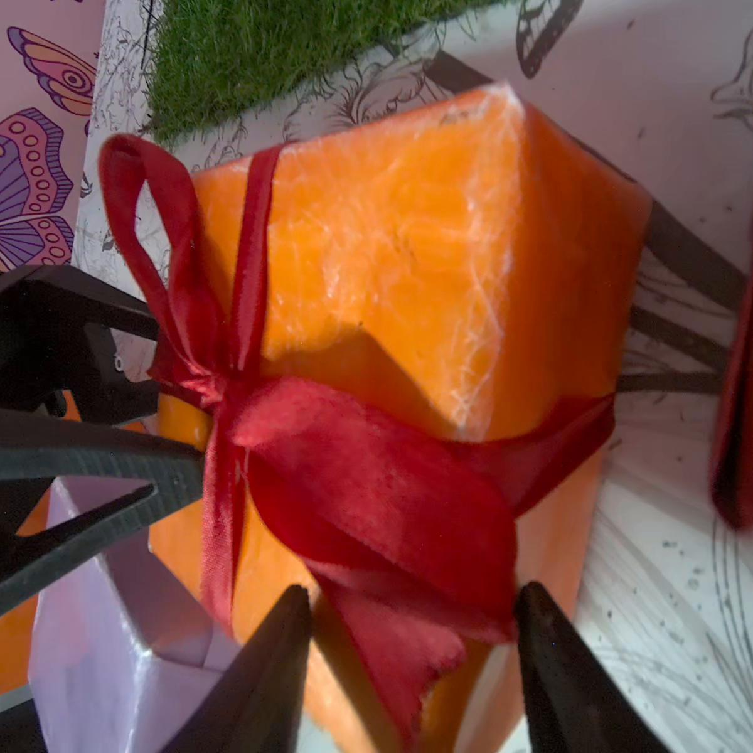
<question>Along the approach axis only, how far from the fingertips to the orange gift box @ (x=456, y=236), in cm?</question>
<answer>1.3 centimeters</answer>
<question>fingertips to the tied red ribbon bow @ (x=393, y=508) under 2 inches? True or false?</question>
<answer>true</answer>
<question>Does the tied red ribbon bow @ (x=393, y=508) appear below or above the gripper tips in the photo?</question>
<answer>above</answer>
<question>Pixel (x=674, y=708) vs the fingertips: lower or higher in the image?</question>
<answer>lower</answer>
